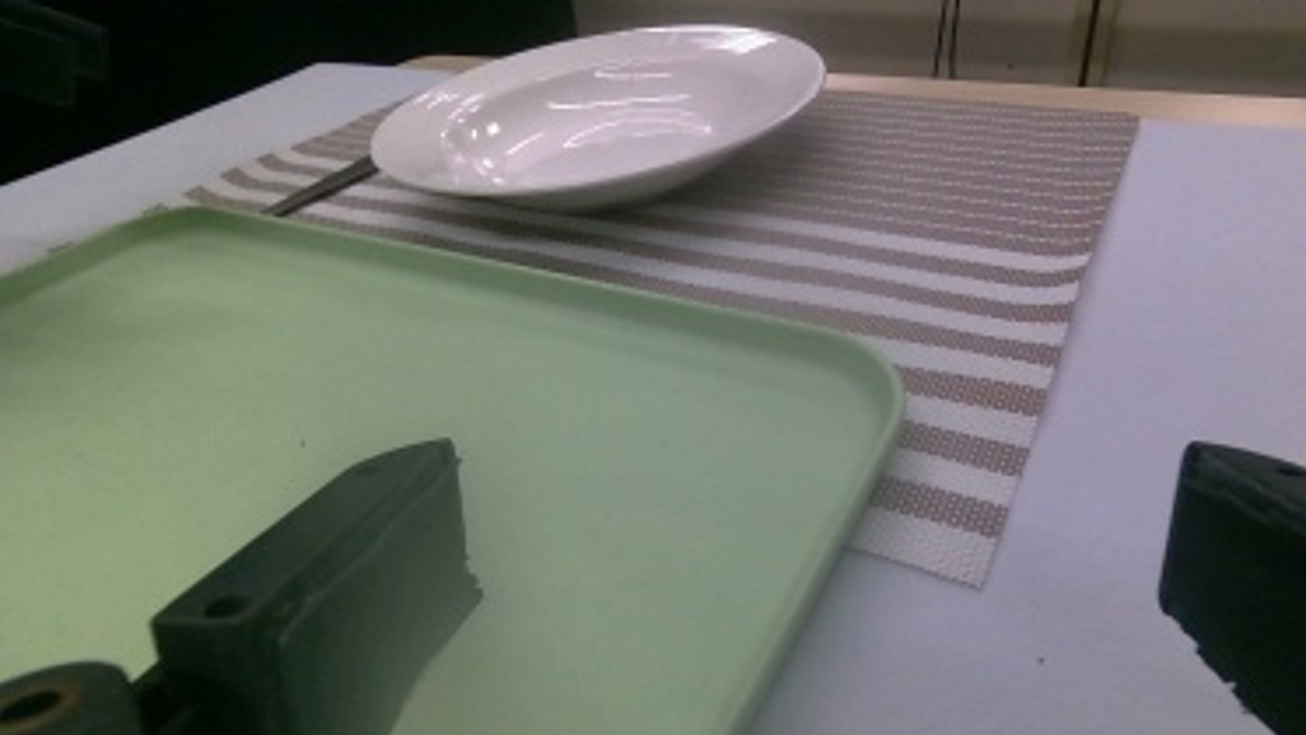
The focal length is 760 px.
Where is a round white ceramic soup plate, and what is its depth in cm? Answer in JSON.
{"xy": [589, 120], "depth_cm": 40.5}
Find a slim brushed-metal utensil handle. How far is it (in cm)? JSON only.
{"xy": [348, 169], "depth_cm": 40.6}
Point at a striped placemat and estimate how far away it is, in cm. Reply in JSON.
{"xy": [898, 225], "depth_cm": 29.3}
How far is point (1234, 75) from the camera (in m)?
1.169
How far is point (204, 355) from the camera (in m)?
0.272
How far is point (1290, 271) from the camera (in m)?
0.247
